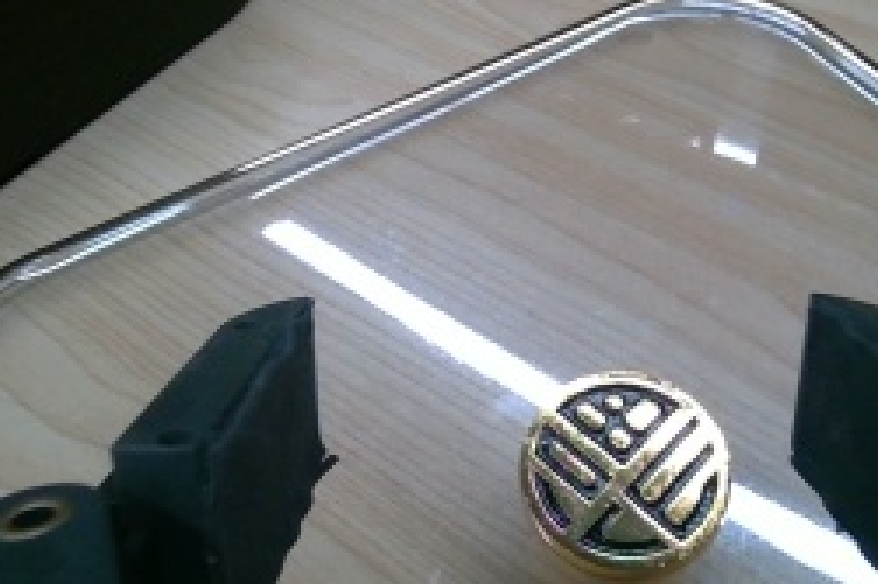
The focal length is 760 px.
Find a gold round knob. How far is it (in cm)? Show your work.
Position in the image: (624, 463)
Endpoints: (522, 473), (725, 473)
Span in the image = 725 - 522 = 203 px
True span ≈ 3.1 cm
Depth = focal length × true span / span in the image = 760 × 3.1 / 203 = 11.6 cm
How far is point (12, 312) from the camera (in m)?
0.18
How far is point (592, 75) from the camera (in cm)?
21.6
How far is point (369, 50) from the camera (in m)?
0.23
